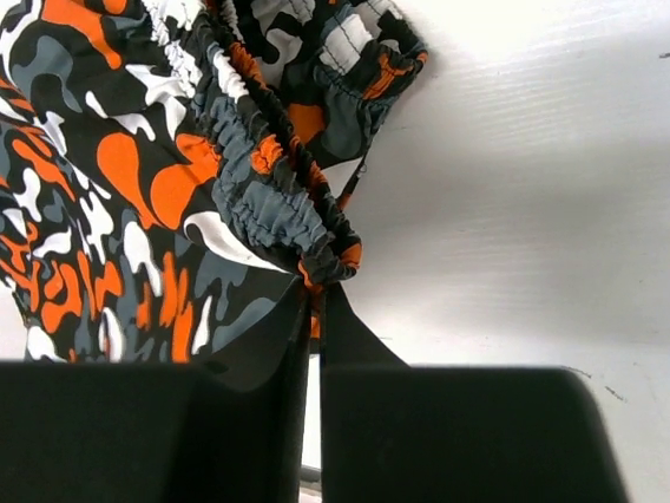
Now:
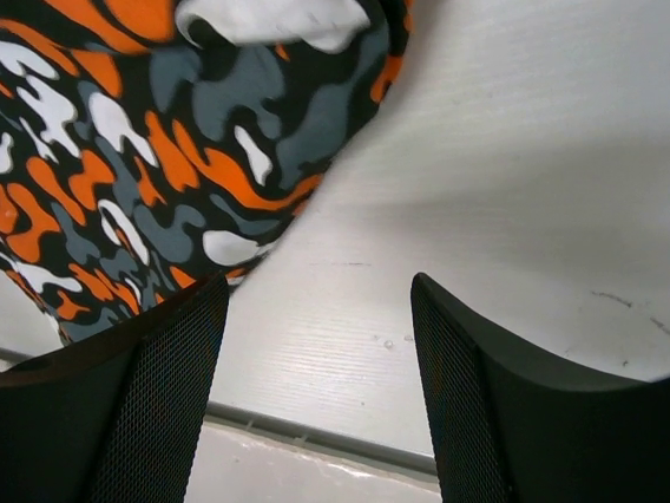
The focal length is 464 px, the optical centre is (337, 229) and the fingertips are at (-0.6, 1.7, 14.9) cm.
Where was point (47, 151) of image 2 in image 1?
[88, 250]
